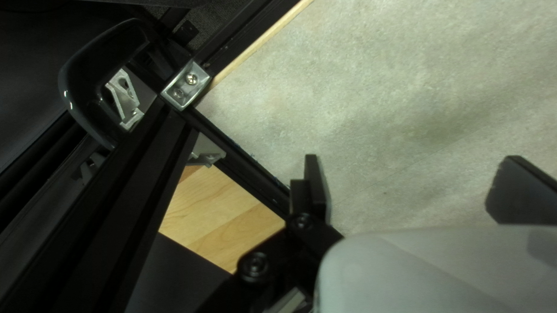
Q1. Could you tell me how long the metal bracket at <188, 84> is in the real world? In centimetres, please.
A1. The real-world length of the metal bracket at <188, 84> comes to approximately 3.4cm.

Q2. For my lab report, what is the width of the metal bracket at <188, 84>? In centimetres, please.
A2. The width of the metal bracket at <188, 84> is 2.0cm.

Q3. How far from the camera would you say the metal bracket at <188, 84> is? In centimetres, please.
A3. In camera coordinates, the metal bracket at <188, 84> has a depth of 23.1cm.

